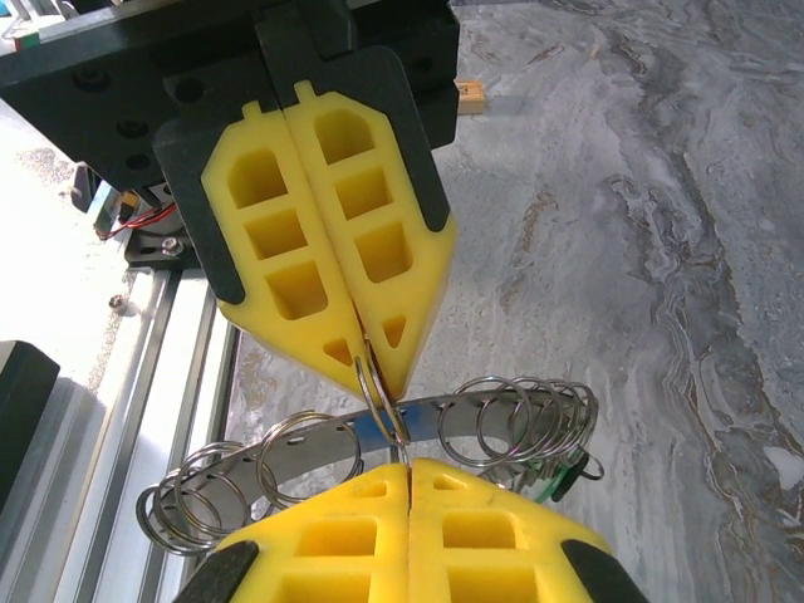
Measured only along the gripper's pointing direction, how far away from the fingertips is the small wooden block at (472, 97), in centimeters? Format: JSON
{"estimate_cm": 38.5}

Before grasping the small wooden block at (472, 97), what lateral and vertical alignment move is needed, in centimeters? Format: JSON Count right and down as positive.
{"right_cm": 6.0, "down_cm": -5.2}

